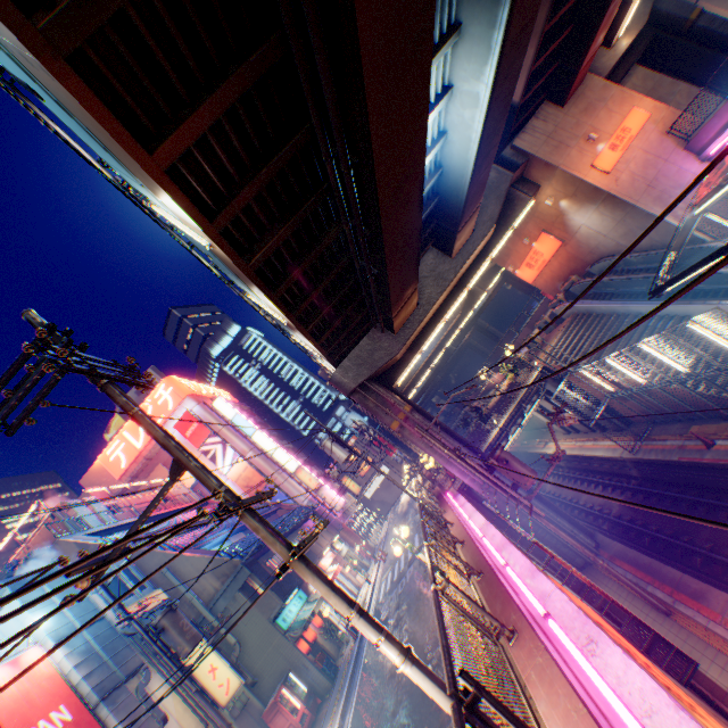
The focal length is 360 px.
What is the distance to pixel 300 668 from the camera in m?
18.3

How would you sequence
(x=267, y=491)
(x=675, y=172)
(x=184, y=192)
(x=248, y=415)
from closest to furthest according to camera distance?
1. (x=267, y=491)
2. (x=184, y=192)
3. (x=675, y=172)
4. (x=248, y=415)

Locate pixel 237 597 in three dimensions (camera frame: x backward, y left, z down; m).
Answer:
(-19.34, 6.74, 12.42)

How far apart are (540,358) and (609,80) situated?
18.5 m

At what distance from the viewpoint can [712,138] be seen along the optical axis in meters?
18.6

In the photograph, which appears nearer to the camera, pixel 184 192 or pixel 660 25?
pixel 184 192

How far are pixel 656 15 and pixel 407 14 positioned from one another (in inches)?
1172

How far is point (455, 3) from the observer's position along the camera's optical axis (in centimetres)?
941

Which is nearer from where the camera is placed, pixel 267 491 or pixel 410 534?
pixel 267 491

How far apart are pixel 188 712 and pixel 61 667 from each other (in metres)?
4.98

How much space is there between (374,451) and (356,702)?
23397 millimetres

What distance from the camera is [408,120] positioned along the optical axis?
7.98 metres

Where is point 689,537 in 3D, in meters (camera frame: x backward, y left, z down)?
(-14.60, -13.07, 6.96)

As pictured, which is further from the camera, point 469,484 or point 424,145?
point 469,484

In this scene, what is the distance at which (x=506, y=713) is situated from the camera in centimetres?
301

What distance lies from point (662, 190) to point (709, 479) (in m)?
14.9

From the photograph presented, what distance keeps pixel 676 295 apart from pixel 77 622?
66.1 ft

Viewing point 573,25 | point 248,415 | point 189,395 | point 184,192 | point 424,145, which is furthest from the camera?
point 248,415

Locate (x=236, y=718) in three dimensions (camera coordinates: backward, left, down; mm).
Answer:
(-15141, 5323, 14738)

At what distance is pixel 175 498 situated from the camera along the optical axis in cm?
3309

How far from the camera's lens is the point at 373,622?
4.44 m

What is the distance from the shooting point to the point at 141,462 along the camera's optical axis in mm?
41656

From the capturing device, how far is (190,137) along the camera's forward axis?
5750 millimetres
